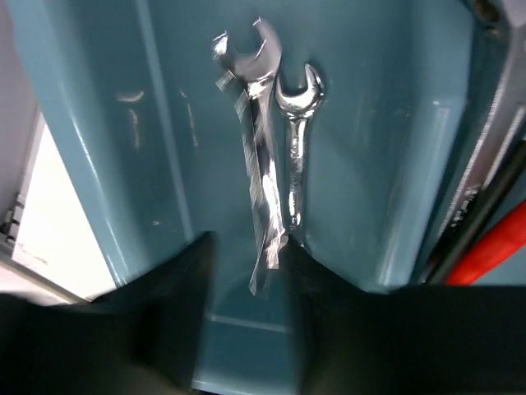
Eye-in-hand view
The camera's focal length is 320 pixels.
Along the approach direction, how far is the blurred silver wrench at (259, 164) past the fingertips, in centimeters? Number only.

6.3

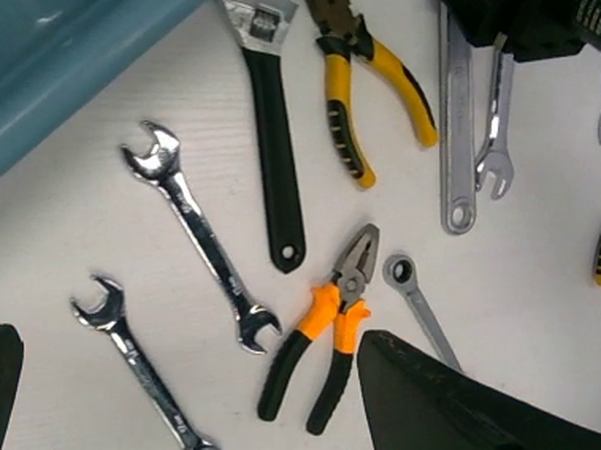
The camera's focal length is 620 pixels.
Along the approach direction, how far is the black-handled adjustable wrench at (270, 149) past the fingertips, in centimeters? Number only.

20.3

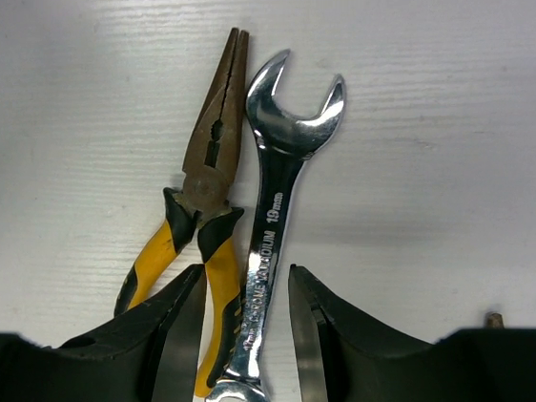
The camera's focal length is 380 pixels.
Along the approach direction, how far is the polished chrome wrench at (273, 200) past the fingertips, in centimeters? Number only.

2.7

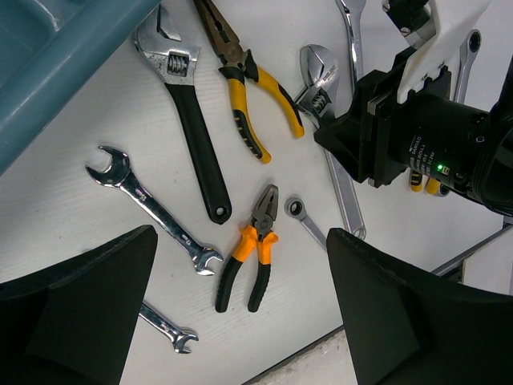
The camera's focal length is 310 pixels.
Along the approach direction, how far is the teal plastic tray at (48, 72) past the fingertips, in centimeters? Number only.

5.3

